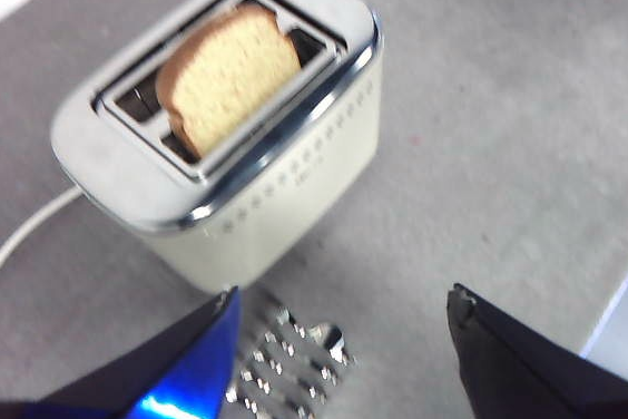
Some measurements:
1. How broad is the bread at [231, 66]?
approx. 69 mm
